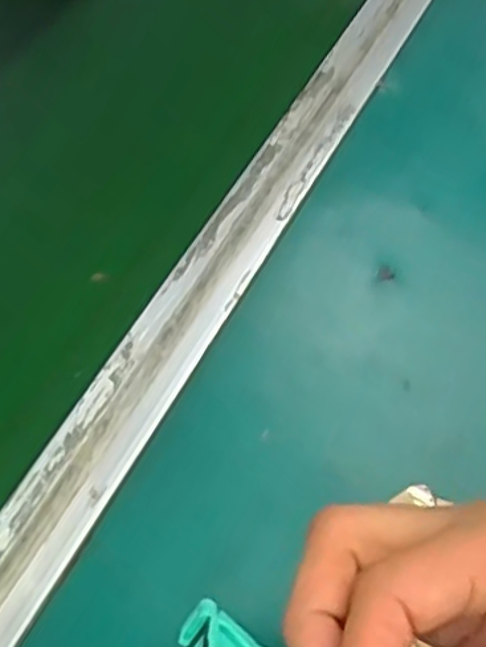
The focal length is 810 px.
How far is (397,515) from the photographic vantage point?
23.5cm

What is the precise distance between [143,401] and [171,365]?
23mm

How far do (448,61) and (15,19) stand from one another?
0.335 meters

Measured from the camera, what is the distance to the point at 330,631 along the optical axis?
8.63 inches

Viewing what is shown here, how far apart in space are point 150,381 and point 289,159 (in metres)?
0.159

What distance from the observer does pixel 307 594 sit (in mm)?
223

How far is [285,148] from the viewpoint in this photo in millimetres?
462

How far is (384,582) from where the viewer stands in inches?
8.27

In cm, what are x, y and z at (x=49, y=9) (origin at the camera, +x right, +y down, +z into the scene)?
(-15.1, -24.4, 60.5)

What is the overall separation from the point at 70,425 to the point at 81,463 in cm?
2.0

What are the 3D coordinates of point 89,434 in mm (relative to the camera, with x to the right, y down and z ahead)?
(-70, 50, 372)

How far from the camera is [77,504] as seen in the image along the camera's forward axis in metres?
0.356

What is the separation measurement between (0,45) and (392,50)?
316mm

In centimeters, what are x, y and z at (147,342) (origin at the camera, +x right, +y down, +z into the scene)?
(-4.7, 0.8, 39.5)

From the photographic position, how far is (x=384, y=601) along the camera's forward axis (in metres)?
0.208

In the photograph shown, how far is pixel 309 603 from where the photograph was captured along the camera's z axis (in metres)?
0.222

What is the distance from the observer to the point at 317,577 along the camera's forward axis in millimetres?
225

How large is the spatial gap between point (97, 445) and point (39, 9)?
392 millimetres
